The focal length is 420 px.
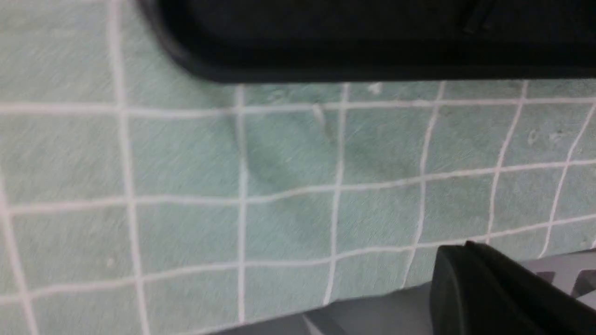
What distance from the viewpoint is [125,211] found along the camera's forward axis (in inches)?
7.46

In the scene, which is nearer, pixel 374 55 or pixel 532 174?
pixel 374 55

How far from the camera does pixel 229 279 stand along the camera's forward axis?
0.220 m

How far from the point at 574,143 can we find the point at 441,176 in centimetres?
8.7

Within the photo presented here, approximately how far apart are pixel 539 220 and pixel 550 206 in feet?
0.036

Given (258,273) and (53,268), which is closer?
(53,268)

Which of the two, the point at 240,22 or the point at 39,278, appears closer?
the point at 240,22

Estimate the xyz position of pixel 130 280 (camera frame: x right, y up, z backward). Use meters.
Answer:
(-0.082, -0.052, -0.204)

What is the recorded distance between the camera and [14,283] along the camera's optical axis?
188 mm

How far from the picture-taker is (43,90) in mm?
161

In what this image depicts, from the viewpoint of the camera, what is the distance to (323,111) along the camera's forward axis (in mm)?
196

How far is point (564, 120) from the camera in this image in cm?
23.9

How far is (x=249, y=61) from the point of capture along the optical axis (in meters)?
0.173

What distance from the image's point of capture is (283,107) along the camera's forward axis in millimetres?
189

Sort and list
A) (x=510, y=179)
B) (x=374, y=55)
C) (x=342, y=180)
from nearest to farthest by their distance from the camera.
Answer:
(x=374, y=55)
(x=342, y=180)
(x=510, y=179)

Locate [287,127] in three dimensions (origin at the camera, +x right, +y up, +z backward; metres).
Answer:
(-0.006, 0.021, -0.194)

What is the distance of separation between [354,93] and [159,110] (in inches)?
3.43

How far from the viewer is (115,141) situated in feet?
0.576

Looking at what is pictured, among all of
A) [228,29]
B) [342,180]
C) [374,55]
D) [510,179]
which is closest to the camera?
[228,29]

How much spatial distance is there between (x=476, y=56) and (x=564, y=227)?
0.483 feet

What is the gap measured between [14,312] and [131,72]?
0.413 ft

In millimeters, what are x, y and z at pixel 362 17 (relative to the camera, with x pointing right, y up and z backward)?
(27, 67, -182)

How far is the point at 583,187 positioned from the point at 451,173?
0.331 ft
